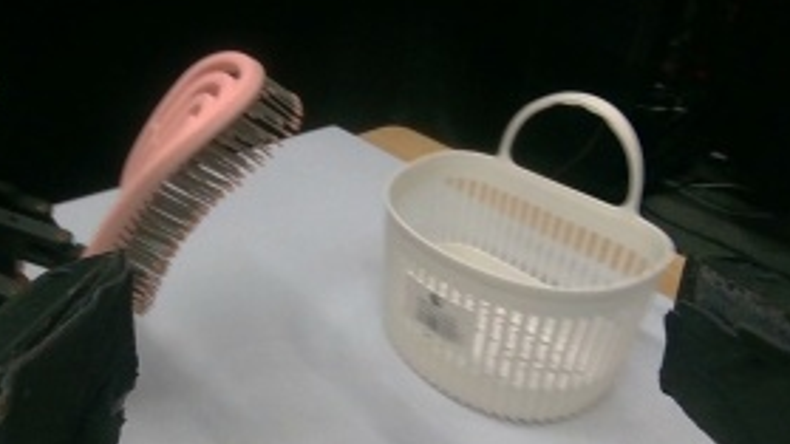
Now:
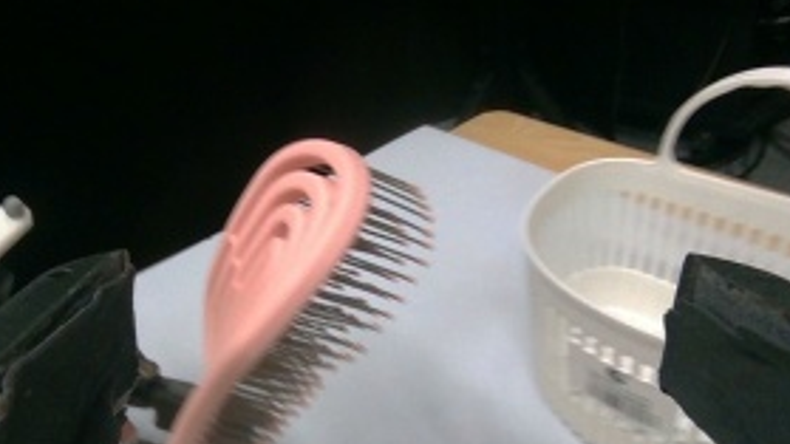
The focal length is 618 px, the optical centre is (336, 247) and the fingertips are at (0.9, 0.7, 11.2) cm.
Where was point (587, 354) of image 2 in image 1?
[417, 284]
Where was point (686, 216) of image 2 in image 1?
[514, 203]
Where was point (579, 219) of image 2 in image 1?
[435, 197]
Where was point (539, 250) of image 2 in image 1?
[397, 207]
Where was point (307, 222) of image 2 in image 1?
[213, 104]
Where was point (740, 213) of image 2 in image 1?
[549, 203]
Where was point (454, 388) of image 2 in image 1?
[319, 323]
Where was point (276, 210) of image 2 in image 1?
[196, 96]
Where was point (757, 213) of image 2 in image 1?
[559, 203]
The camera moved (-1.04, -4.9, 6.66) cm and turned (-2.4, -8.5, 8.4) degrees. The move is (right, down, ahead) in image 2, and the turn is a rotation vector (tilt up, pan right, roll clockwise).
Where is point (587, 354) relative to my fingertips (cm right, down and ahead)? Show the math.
Same point in image 1: (417, 284)
Lens distortion: small
Without the rotation = (417, 284) rotated by (2.4, 8.5, -8.4) degrees = (515, 239)
Shift in y = 239 - 354 = -115 px
Pixels from centre = 239 - 247 = -8 px
Depth = (focal length * move down - pixels from centre * move ahead) / shift = (618 * (-4.9) - (-8) * 6.66) / (-115) = (-3028.2 - (-53.28)) / (-115) = -2974.92 / (-115) = 25.9 cm
Right of the camera = (x - centre x) * depth / focal length = (587 - 336) * 25.9 / 618 = 10.5 cm
Down from the camera = (y - centre y) * depth / focal length = (354 - 247) * 25.9 / 618 = 4.5 cm
Offset = (right, down, depth) - fingertips = (10.5, 4.5, 25.9) - (0.9, 0.7, 11.2) = (9.6, 3.8, 14.7) cm
Would closing now pinch that exact spot? no
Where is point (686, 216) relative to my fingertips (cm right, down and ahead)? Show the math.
Same point in image 1: (514, 203)
Lens distortion: small
Without the rotation = (514, 203) rotated by (2.4, 8.5, -8.4) degrees = (608, 140)
Shift in x = 608 - 686 = -78 px
Pixels from centre = 608 - 336 = 272 px
Depth = (focal length * move right - pixels from centre * move ahead) / shift = (618 * (-1.04) - 272 * 6.66) / (-78) = (-642.72 - 1811.52) / (-78) = -2454.24 / (-78) = 31.5 cm
Right of the camera ~ 18.1 cm
Down from the camera ~ -1.6 cm
Offset = (right, down, depth) - fingertips = (18.1, -1.6, 31.5) - (0.9, 0.7, 11.2) = (17.2, -2.3, 20.3) cm
Would closing now pinch that exact spot? no
